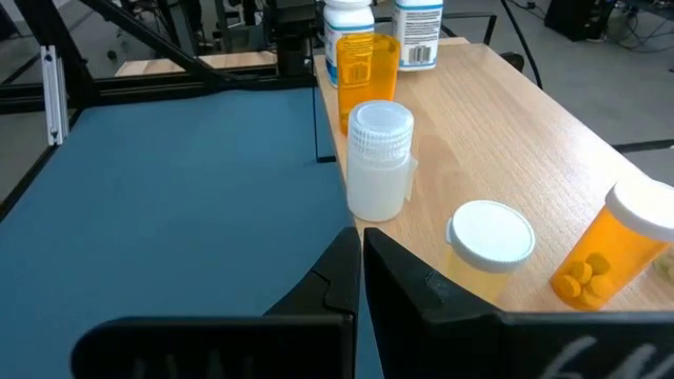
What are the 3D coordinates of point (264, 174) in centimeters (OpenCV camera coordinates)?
(-9.1, -1.6, 44.9)

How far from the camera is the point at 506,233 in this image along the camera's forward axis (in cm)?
10.9

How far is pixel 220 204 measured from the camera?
409 millimetres

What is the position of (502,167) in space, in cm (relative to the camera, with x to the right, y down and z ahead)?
(11.2, -1.3, 22.7)

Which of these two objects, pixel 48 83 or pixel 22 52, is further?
pixel 22 52

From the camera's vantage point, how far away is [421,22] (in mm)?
284

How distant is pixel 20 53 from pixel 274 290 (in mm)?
3791

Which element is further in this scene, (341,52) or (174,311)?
(174,311)

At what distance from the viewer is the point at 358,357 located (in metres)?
0.275

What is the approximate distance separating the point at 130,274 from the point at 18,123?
426 mm

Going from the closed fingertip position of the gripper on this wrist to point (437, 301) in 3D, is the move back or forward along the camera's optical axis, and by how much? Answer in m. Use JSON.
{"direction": "back", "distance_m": 0.047}

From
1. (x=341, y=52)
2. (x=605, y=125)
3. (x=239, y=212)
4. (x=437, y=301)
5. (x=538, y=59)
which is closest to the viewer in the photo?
(x=437, y=301)

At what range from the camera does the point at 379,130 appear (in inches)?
6.34

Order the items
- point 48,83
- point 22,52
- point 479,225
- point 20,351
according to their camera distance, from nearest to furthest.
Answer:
point 479,225 → point 20,351 → point 48,83 → point 22,52

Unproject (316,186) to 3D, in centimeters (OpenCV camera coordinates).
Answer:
(-2.2, 0.0, 42.9)

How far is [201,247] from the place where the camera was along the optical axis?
362mm

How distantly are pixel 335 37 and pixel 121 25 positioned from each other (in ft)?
1.388

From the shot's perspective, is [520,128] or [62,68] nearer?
[520,128]

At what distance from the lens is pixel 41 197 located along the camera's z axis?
1.388ft

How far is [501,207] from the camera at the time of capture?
0.117 metres

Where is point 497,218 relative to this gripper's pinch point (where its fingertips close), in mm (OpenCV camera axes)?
(44, -8, 4)

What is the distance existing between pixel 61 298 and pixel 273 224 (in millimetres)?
209

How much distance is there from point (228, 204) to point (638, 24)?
3921 millimetres

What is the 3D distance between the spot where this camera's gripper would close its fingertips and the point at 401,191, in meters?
0.078

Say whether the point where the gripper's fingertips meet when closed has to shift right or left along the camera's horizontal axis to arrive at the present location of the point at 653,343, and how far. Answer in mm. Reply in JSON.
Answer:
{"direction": "right", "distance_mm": 22}

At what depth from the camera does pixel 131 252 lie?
1.174ft

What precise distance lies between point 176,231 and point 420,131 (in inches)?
11.17
